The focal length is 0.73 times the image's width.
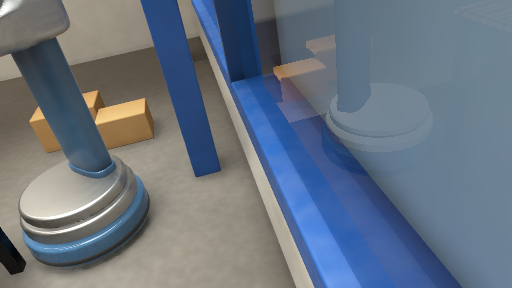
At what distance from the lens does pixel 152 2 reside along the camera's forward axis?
1713mm

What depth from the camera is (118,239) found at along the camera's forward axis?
5.949 ft

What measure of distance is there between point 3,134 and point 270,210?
265.4cm

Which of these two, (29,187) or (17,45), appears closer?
(17,45)

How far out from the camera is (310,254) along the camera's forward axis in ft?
1.273

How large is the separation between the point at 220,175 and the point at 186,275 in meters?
0.699

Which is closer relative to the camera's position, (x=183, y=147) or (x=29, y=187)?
(x=29, y=187)

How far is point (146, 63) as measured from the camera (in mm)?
4141

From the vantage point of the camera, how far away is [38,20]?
142.2cm

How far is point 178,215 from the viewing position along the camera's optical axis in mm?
2008

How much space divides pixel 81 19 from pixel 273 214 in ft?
12.298

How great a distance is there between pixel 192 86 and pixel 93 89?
2202 mm

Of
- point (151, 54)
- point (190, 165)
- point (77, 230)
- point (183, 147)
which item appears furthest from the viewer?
point (151, 54)

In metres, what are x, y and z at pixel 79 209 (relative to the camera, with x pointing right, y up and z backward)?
(-0.792, -0.294, -1.701)

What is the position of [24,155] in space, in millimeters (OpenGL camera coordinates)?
(-1727, -86, -2829)

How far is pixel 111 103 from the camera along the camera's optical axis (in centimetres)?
338.2

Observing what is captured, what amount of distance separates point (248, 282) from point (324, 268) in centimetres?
131.1

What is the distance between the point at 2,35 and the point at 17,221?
1259 millimetres

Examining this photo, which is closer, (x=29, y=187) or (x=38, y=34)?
(x=38, y=34)

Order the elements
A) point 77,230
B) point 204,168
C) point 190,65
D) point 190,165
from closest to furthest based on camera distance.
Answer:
1. point 77,230
2. point 190,65
3. point 204,168
4. point 190,165

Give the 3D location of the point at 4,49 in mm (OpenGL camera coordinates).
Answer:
(-922, 346, -1389)

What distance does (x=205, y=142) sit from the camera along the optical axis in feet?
7.039

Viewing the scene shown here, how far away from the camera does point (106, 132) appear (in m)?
2.625
